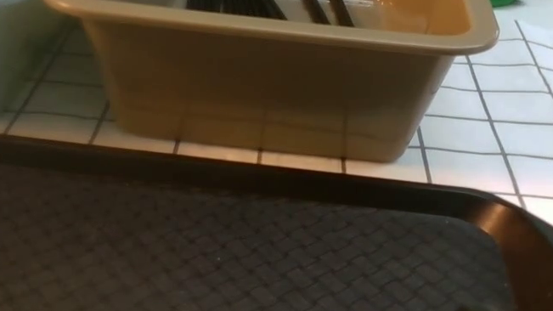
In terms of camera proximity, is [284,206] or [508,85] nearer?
[284,206]

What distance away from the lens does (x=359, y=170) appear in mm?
442

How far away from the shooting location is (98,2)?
0.38 meters

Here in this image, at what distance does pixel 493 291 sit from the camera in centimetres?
36.2

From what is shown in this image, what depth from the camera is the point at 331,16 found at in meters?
0.63

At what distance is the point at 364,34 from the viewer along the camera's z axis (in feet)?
1.25

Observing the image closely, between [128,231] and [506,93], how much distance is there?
0.971ft

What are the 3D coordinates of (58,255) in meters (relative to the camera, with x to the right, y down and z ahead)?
(-0.101, 0.046, 0.359)

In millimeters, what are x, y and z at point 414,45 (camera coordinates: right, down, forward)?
(67, -54, 375)

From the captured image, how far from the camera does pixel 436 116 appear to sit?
1.659 feet

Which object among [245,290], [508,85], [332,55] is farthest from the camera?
[508,85]

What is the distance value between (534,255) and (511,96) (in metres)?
0.20

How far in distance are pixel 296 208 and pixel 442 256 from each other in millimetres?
78

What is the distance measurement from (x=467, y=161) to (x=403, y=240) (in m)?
0.10

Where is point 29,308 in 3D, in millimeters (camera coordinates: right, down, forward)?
(-105, 65, 330)

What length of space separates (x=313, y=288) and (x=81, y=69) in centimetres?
25.2

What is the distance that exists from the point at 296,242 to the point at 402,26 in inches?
10.80

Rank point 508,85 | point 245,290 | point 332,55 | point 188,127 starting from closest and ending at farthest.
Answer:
1. point 245,290
2. point 332,55
3. point 188,127
4. point 508,85

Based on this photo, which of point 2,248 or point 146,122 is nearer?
point 2,248

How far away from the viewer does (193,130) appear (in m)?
0.44

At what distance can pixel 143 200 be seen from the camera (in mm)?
399

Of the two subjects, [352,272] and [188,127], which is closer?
[352,272]

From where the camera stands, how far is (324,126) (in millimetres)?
432
